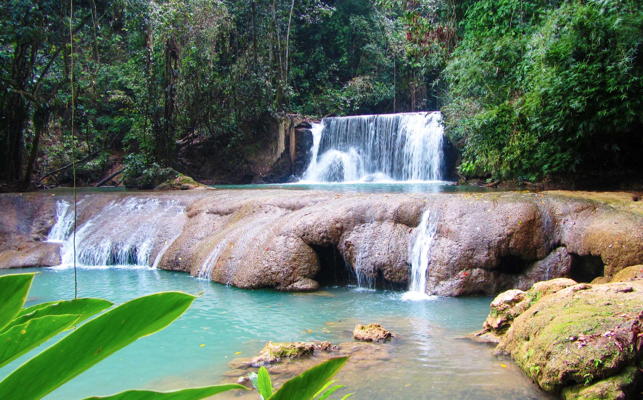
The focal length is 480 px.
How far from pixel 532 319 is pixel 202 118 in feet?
52.4

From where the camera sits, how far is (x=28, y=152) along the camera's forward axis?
48.2 ft

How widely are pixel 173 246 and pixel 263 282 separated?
2.68 m

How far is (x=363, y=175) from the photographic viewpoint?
1782 centimetres

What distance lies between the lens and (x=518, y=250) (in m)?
6.75

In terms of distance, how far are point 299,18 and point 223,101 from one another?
5544 millimetres

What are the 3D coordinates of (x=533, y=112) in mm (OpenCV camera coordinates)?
(4152, -1704, 9292)

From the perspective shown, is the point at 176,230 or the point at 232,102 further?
the point at 232,102

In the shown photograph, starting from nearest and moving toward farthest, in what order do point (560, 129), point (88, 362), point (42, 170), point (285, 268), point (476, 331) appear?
point (88, 362) < point (476, 331) < point (285, 268) < point (560, 129) < point (42, 170)

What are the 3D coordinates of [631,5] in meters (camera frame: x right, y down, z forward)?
(5.38, -3.36, 8.15)

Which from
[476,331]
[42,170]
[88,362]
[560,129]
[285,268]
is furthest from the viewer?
[42,170]

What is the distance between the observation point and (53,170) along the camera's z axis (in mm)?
17354

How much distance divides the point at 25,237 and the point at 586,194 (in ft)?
36.1

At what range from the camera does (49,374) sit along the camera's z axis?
601mm

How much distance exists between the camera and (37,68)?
516 inches

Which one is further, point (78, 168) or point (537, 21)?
point (78, 168)

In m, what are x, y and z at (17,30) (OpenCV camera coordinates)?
(-6.47, -3.60, 10.36)

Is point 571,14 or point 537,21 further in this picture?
point 537,21

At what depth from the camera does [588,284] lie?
4647 millimetres

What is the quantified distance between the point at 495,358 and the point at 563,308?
74cm

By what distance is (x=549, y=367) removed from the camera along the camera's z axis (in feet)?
11.7

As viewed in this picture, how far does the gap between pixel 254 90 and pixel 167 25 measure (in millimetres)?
4818

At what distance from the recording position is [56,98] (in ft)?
40.3
